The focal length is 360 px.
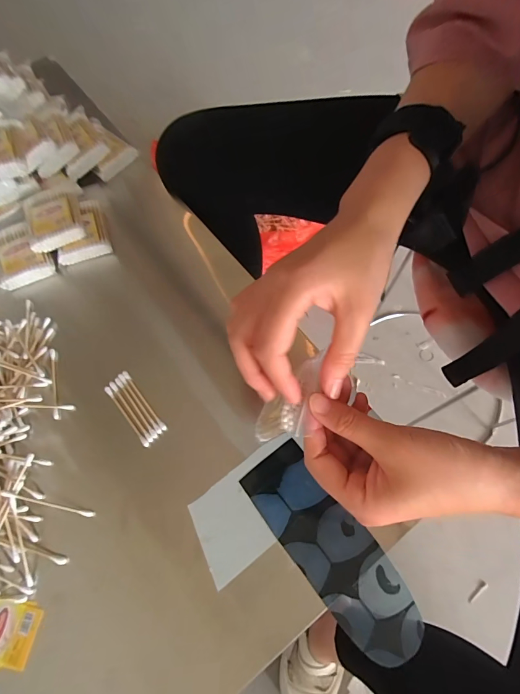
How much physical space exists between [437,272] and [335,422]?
256 mm

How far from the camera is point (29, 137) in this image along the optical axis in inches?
16.14

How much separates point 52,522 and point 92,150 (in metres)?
0.408

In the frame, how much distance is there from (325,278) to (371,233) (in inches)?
1.62

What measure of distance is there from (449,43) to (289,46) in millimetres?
1400

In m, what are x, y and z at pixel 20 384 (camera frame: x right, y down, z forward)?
(-0.226, 0.036, 0.337)

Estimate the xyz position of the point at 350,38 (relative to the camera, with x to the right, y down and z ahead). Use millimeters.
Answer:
(301, -1026, 1203)

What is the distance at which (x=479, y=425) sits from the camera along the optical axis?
0.756m

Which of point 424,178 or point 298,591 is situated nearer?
point 424,178

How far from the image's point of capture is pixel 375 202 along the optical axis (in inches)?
9.02

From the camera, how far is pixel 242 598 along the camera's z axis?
0.903ft

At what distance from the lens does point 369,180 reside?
0.247 m

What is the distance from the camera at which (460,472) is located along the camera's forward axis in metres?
0.199

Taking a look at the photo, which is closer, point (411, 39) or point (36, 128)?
point (411, 39)

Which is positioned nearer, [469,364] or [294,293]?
[294,293]

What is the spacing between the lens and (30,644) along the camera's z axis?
0.880ft

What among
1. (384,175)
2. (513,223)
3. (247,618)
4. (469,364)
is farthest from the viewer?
(469,364)

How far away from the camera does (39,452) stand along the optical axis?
33.6cm

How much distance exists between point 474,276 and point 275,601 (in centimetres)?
31.5

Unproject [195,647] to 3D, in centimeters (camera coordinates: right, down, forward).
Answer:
(-4.8, 22.4, 26.2)

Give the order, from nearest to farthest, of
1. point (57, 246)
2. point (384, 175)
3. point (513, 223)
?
point (384, 175) < point (513, 223) < point (57, 246)

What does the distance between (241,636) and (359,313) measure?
10.01 inches

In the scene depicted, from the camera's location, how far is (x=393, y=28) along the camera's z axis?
3.880ft
